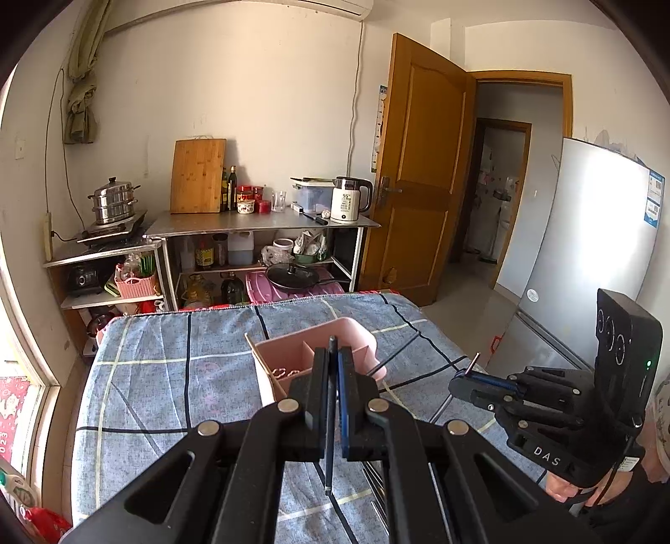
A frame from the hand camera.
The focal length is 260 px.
Q1. Which one's further back, point 425,297 or point 477,213?
A1. point 477,213

Q2. what is distance of point 336,484 to the camera
Measure in m.
A2. about 0.26 metres

Q3. Camera-to-point 475,305 range (m)?
A3. about 2.24 metres

Q4. Based on this photo, what's the distance between point 477,213 and point 475,305 (m)?
A4. about 1.67 metres

Q5. Which is at a greater distance from the camera, point 482,152 or point 292,268?
A5. point 482,152

Q6. What's the distance from my viewpoint to point 338,94 (m)?
A6. about 1.33 metres

Q7. Estimate the true distance between point 336,484 and point 338,94. Measure in m.
A7. about 1.85 metres

